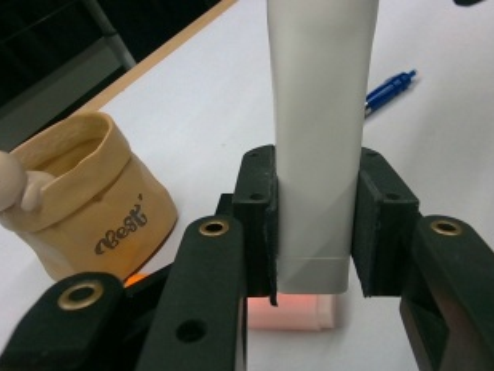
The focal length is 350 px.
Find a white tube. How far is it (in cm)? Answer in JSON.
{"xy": [320, 29], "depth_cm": 7.4}
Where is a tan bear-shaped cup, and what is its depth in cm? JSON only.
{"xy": [71, 192], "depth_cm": 17.1}
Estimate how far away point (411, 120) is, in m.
0.242
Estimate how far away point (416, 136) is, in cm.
22.9
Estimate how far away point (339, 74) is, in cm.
7.8
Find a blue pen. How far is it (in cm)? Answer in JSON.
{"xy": [395, 83], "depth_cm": 25.8}
